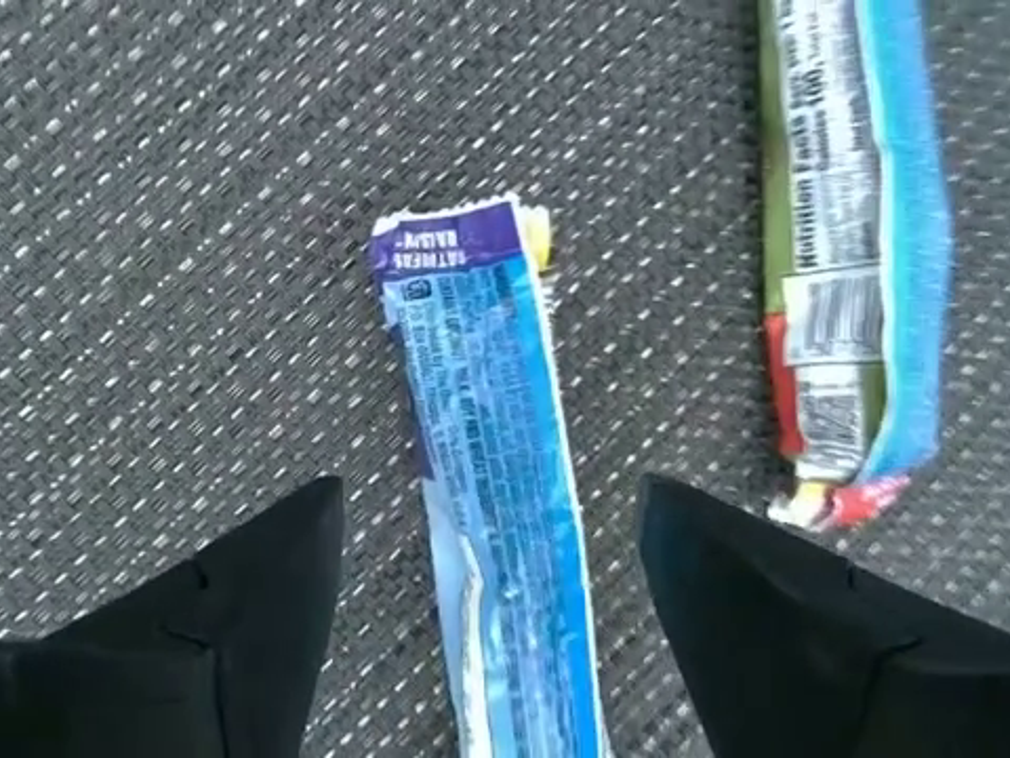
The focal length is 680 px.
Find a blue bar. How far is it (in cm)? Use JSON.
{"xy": [489, 455], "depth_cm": 12.0}
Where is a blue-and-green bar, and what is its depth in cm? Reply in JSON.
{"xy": [851, 232], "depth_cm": 12.9}
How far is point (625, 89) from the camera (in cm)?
14.1
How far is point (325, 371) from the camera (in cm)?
13.7
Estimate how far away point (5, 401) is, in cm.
13.0
